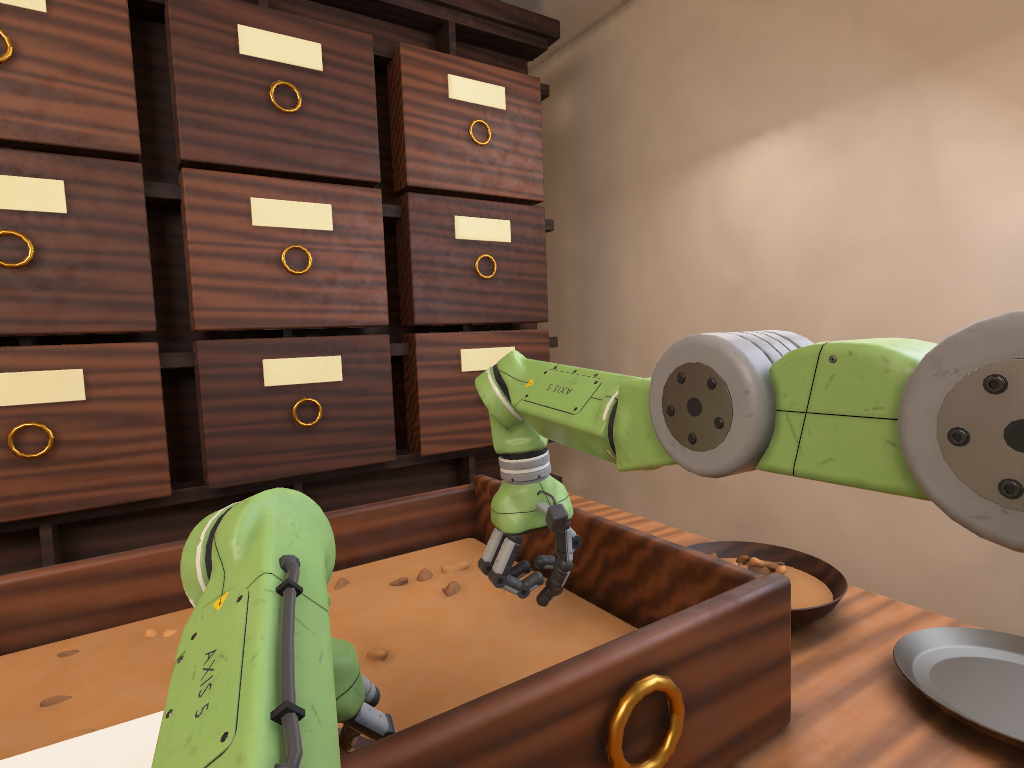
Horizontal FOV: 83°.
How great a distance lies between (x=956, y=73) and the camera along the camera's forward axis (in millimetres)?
1618

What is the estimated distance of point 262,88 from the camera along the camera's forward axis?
187.6cm

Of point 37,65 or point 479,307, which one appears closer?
point 37,65

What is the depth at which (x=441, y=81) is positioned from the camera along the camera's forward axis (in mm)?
2216

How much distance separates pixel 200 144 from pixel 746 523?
2.360 metres

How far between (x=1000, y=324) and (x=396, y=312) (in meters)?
2.257

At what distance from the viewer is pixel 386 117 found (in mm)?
2309

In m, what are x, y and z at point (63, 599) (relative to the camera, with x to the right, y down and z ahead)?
(-0.665, 0.320, 0.856)

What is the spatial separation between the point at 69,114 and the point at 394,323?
118.1cm

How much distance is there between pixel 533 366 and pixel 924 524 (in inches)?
69.06

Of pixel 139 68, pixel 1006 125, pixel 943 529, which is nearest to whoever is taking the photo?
pixel 1006 125

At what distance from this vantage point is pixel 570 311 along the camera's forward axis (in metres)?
3.128

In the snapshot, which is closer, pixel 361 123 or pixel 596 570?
pixel 596 570

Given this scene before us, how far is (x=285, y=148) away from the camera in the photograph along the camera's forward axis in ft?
6.307

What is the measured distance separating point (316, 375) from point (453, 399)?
547 millimetres

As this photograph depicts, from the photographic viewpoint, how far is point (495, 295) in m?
2.392

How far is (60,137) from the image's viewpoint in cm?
160.3

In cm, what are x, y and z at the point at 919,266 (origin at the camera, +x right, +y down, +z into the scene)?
(122.2, -35.2, 173.1)

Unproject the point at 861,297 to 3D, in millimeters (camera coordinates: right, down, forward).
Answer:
(1136, -281, 1875)

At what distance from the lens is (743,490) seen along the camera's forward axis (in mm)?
2304

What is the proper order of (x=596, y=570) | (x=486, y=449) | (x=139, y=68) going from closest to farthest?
(x=596, y=570), (x=139, y=68), (x=486, y=449)

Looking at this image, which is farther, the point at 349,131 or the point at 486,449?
the point at 486,449

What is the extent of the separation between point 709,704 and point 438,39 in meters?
2.552
